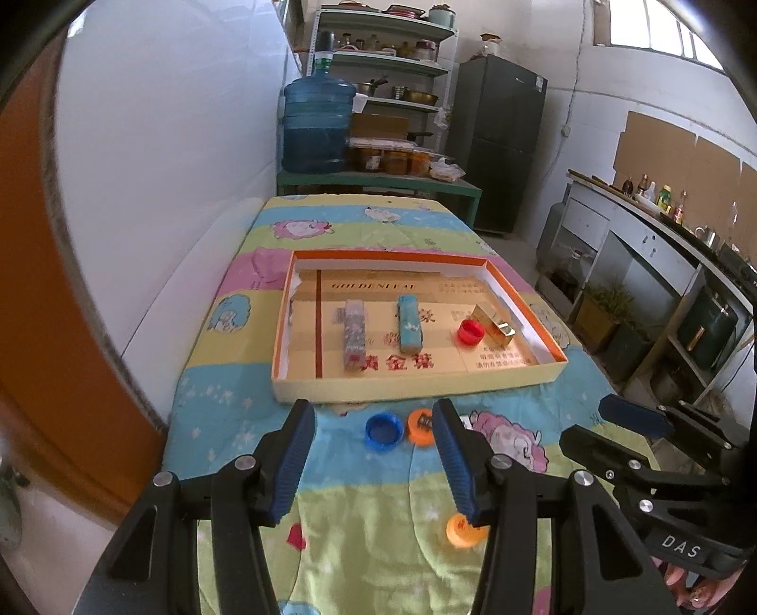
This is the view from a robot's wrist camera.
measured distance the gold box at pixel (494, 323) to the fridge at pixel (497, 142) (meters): 2.06
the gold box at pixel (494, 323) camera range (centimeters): 32
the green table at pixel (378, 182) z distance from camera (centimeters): 98
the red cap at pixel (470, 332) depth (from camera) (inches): 13
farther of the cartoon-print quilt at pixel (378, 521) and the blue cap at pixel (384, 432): blue cap
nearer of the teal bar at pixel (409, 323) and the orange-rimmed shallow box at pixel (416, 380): orange-rimmed shallow box
